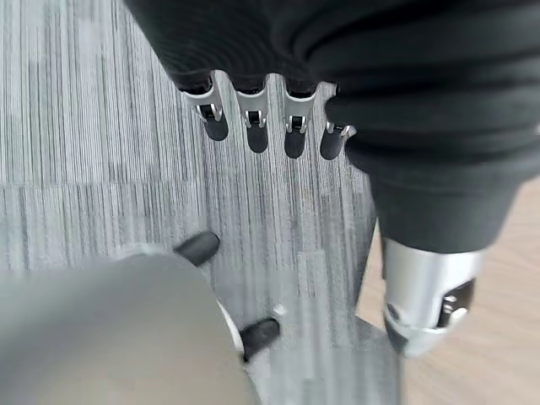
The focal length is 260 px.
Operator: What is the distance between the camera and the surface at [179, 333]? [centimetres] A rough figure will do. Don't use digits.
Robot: Seventeen centimetres.
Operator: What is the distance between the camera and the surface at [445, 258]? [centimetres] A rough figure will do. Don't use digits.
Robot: Six centimetres.
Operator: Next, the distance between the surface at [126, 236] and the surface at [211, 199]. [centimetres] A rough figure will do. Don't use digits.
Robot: Nineteen centimetres.
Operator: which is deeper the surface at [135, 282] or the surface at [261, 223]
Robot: The surface at [261, 223].
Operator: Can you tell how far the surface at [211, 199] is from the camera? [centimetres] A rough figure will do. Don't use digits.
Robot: Sixty-two centimetres.
